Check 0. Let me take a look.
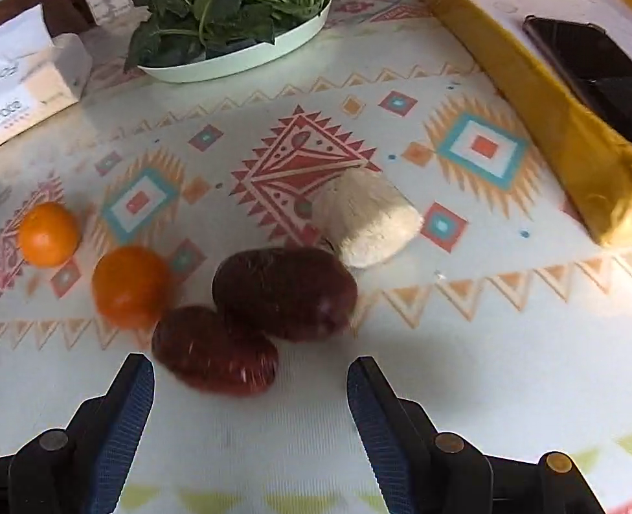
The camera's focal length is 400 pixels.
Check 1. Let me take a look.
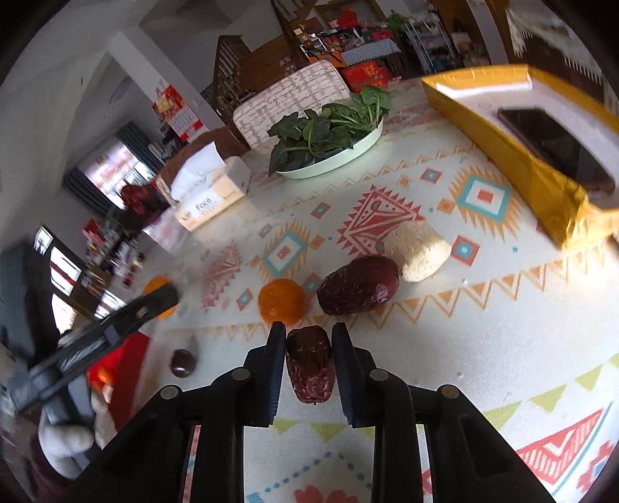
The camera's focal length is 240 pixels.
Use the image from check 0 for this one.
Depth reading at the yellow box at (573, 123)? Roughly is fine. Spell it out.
thirteen centimetres
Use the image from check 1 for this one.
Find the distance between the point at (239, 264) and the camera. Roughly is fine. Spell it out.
twenty-five centimetres
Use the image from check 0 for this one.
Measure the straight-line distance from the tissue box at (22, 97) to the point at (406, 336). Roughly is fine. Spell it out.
thirty-seven centimetres
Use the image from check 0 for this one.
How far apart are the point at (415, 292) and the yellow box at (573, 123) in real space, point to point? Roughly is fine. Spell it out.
ten centimetres
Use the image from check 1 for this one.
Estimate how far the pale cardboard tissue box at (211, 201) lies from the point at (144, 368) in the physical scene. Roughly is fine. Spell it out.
twenty-eight centimetres
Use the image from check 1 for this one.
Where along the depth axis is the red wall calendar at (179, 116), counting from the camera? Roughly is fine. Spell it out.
one hundred ninety-five centimetres
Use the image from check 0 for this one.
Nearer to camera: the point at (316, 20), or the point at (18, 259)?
the point at (18, 259)
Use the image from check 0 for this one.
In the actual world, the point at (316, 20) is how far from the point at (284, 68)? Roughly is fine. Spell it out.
five centimetres
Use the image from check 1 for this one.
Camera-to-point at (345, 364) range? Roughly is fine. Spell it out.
nine centimetres
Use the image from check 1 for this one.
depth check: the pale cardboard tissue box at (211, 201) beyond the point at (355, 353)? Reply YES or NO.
YES
